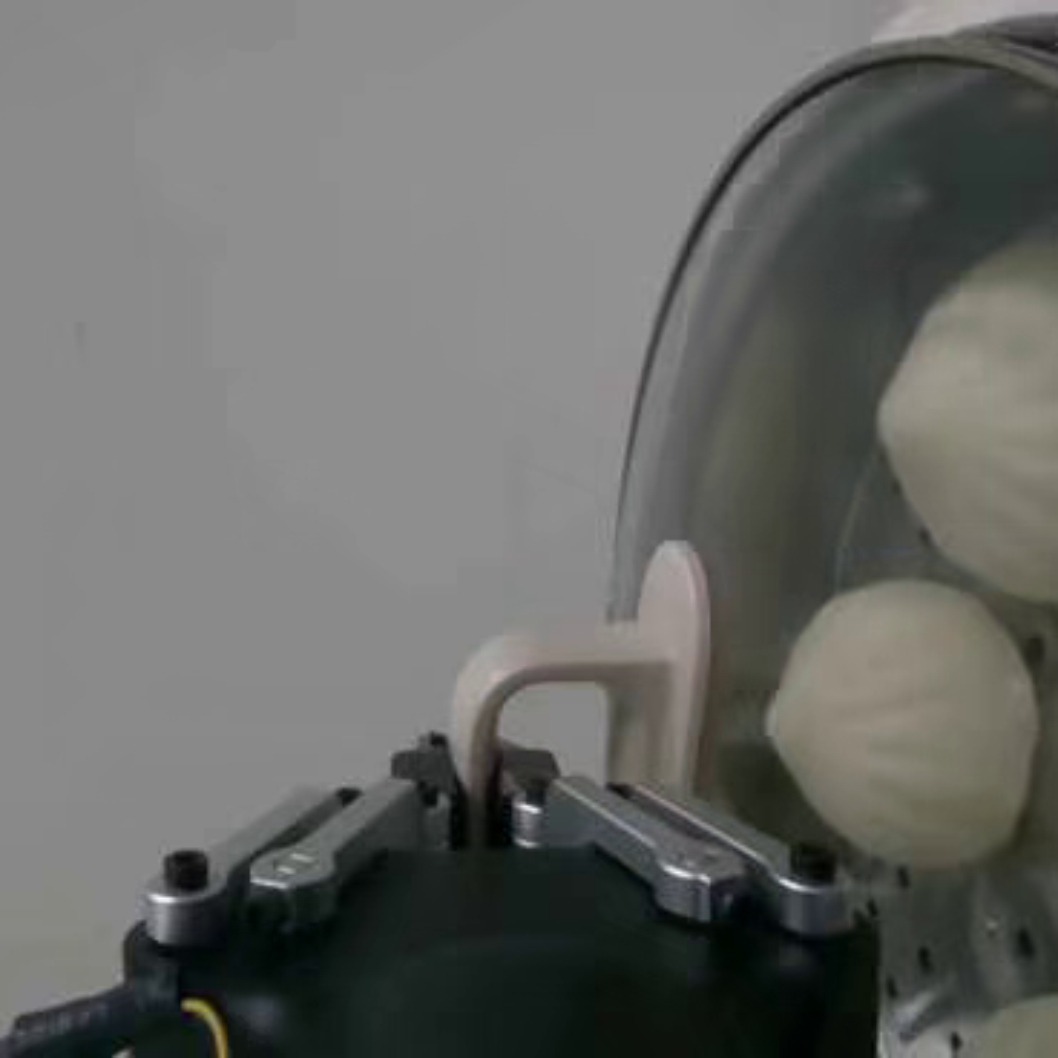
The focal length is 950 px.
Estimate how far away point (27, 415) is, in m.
0.462
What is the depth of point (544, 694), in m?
0.491
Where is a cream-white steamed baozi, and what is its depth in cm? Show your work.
Location: (907, 700)
Endpoints: (861, 846), (959, 594)
Span in pixels = sqrt((959 - 861)^2 + (846 - 594)^2) = 270 px
Actual span ≈ 7.1 cm
Depth = focal length * actual span / span in pixels = 950 * 7.1 / 270 = 25.0 cm
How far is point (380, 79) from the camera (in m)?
0.453
